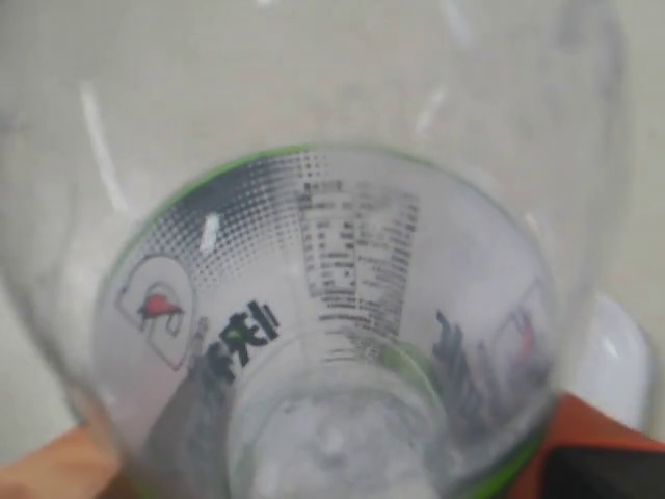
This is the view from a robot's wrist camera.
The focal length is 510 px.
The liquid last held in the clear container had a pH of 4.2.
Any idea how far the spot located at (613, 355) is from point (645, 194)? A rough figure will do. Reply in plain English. The direct distance between the spot located at (613, 355) and point (645, 194) works out to 12 centimetres.
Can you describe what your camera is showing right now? I see a close-up of a clear plastic bottle with a printed label, with orange parts at the bottom edge and a white object off to the right.
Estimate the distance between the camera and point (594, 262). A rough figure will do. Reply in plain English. Point (594, 262) lies at roughly 33 centimetres from the camera.
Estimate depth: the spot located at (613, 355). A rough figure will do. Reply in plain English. The camera's distance to the spot located at (613, 355) comes out to 30 centimetres.
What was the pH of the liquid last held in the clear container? The liquid had a pH of 4.2.
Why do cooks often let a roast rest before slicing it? Resting helps the meat keep more of its juices when it is cut.
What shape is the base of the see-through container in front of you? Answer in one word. Round
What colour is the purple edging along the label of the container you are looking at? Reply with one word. Green
